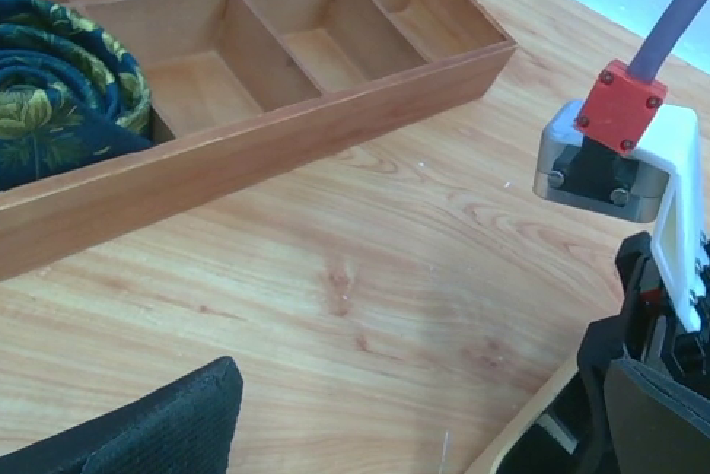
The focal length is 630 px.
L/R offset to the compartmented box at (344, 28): 5.8 cm left
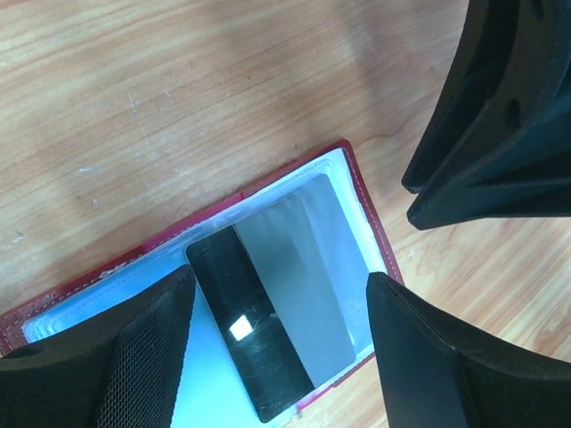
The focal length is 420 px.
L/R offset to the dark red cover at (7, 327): 9.5 cm left
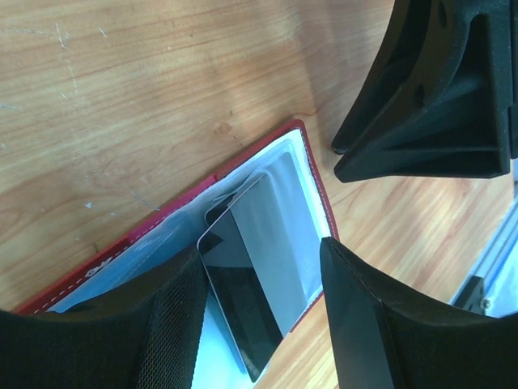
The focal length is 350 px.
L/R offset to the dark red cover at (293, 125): 1.4 cm right
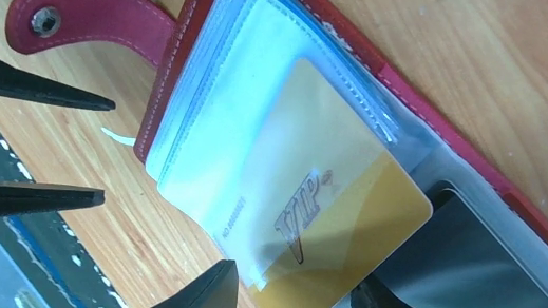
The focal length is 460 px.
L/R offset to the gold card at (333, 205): 1.3 cm right
